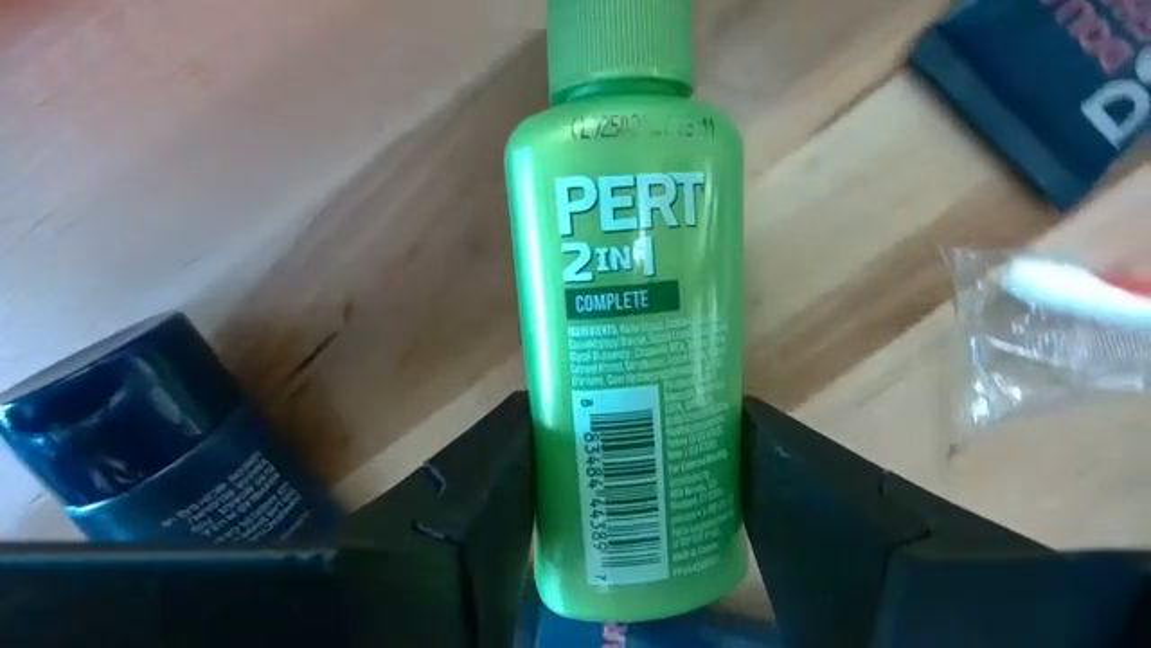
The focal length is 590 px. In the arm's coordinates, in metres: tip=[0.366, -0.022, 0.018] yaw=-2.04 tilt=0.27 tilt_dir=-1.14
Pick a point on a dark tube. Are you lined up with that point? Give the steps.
Dark tube: pixel (146, 423)
Where the gripper would land: (633, 431)
Error right in the image ≈ -0.076 m
Error up in the image ≈ 0.010 m
Image right, in the arm's axes = (cos(yaw), sin(yaw)) = (cos(-2.04), sin(-2.04)) = (-0.452, -0.892)
Image up, in the arm's axes = (-sin(yaw), cos(yaw)) = (0.892, -0.452)
Move = error right × image right + error up × image up = -0.076 × (-0.452, -0.892) + 0.010 × (0.892, -0.452) = (0.043, 0.063) m
Target = tip + move = (0.366, -0.022) + (0.043, 0.063) = (0.409, 0.041) m
Distance to move = √(0.043² + 0.063²) = 0.076 m
Lined up (within 0.02 m)? 0.076 ≥ 0.02, so no
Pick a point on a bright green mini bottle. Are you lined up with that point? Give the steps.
Bright green mini bottle: pixel (626, 308)
Where the gripper would land: (633, 431)
Error right in the image ≈ -0.009 m
Error up in the image ≈ 0.026 m
Image right, in the arm's axes = (cos(yaw), sin(yaw)) = (cos(-2.04), sin(-2.04)) = (-0.452, -0.892)
Image up, in the arm's axes = (-sin(yaw), cos(yaw)) = (0.892, -0.452)
Move = error right × image right + error up × image up = -0.009 × (-0.452, -0.892) + 0.026 × (0.892, -0.452) = (0.027, -0.004) m
Target = tip + move = (0.366, -0.022) + (0.027, -0.004) = (0.393, -0.026) m
Distance to move = √(0.027² + (-0.004)²) = 0.027 m
Lined up (within 0.02 m)? 0.027 ≥ 0.02, so no
